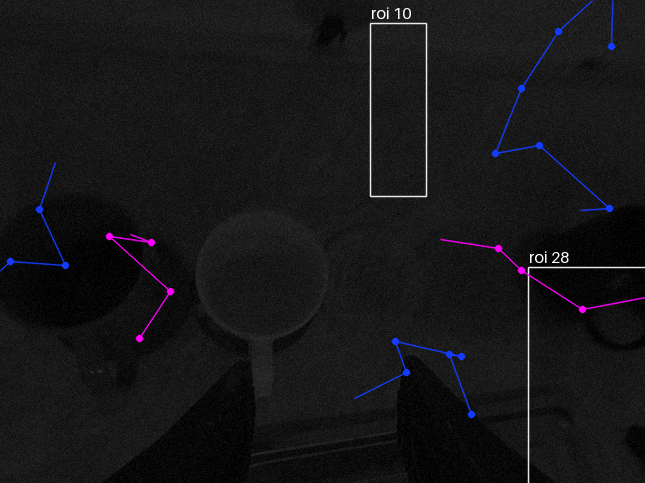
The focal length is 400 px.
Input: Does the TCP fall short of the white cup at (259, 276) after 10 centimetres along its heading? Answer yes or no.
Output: yes
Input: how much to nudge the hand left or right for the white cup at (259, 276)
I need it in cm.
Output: 5.6 centimetres left
